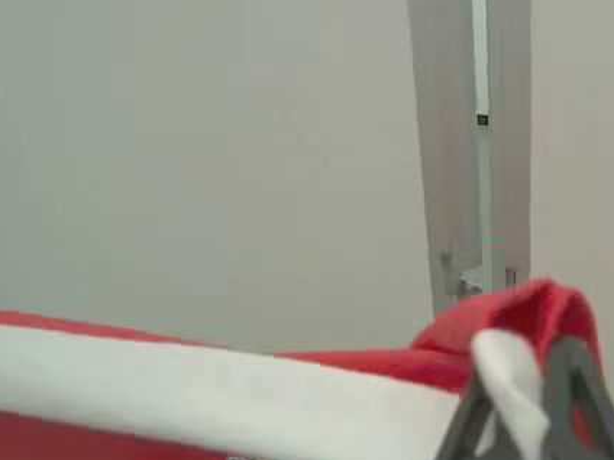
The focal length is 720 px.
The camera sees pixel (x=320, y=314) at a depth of 58.7 cm.
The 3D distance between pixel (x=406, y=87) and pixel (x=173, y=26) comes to 18.9 cm.
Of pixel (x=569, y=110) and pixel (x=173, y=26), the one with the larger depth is pixel (x=173, y=26).
